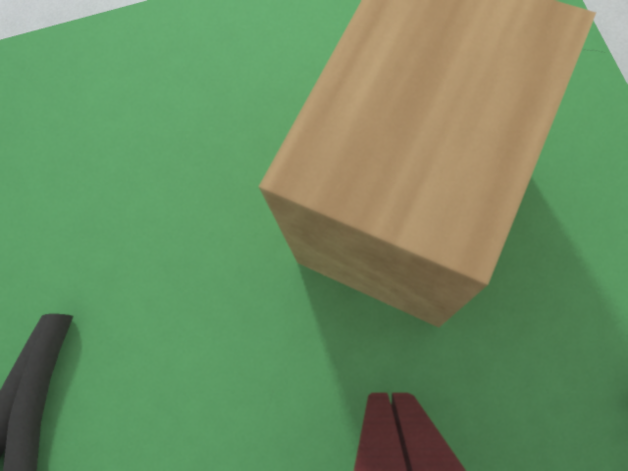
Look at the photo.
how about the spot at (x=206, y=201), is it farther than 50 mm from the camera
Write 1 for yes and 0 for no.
1
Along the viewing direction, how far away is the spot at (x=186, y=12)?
Depth: 141 mm.
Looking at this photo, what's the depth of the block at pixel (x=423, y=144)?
Roughly 72 mm.
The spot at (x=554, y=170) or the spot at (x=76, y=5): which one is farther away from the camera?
That would be the spot at (x=76, y=5).
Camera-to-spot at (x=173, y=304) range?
Somewhere near 115 mm.
